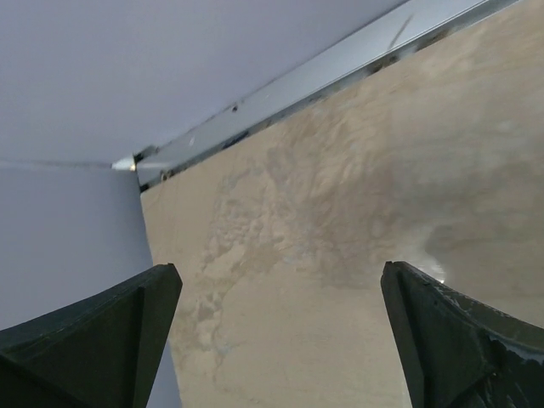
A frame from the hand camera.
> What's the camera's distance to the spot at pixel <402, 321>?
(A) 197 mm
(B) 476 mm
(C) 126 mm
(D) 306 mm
(C)
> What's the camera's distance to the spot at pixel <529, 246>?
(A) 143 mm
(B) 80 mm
(A)
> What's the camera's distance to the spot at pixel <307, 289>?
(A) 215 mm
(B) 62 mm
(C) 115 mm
(A)
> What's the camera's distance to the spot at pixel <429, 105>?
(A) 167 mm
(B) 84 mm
(A)
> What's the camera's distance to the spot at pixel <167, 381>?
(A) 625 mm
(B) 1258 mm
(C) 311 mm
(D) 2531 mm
(C)
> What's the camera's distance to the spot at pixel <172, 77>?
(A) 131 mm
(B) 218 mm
(B)
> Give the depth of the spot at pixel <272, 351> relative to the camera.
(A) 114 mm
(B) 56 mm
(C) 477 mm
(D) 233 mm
(D)
